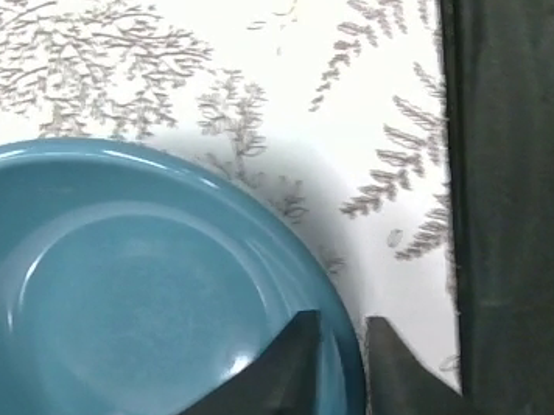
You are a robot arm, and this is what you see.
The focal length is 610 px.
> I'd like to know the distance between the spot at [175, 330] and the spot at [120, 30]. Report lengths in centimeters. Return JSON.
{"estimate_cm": 7.8}
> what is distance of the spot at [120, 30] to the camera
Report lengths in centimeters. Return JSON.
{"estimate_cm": 15.8}
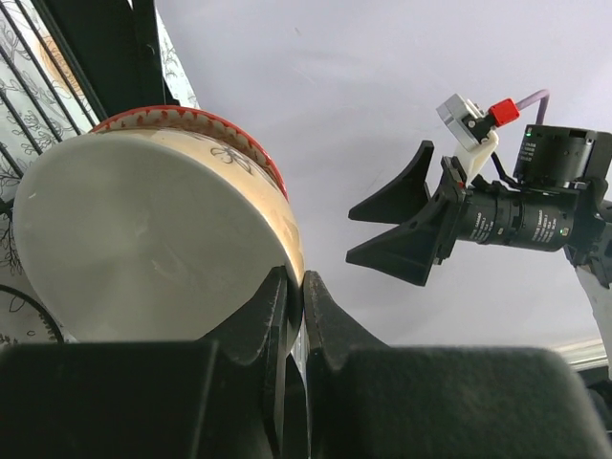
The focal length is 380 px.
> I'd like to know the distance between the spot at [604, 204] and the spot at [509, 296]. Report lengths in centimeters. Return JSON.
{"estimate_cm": 40.9}
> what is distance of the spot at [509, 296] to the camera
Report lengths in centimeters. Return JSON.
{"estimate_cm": 71.8}
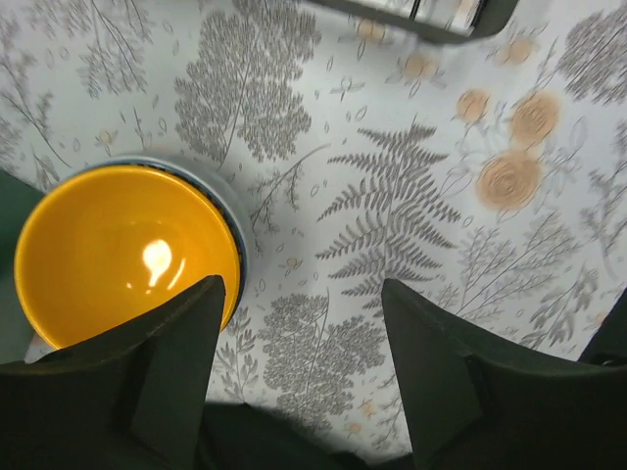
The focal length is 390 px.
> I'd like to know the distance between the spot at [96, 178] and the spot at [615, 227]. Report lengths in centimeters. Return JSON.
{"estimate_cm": 32.4}
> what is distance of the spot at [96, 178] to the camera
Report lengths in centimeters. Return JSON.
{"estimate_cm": 18.8}
